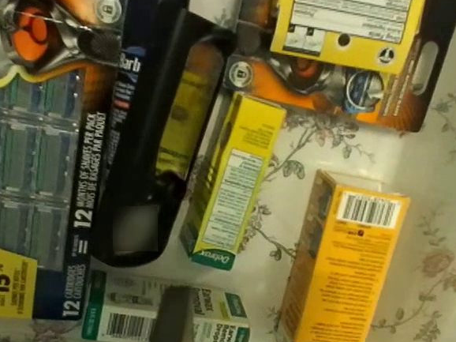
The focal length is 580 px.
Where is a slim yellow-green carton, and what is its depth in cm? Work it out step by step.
Position in the image: (235, 183)
Edges: (199, 263), (255, 98)
Span in pixels = √((255 − 199)² + (263 − 98)²) = 174 px
True span ≈ 10.3 cm
Distance from the camera = focal length × true span ÷ span in pixels = 580 × 10.3 ÷ 174 = 34.3 cm
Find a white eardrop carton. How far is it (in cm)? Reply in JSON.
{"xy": [128, 310], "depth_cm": 35.2}
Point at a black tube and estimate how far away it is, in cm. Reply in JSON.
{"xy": [151, 9], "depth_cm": 31.2}
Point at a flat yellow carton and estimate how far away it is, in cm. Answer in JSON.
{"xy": [353, 1], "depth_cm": 31.1}
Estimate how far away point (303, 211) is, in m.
0.403
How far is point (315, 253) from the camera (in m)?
0.373
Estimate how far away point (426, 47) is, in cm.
35.2
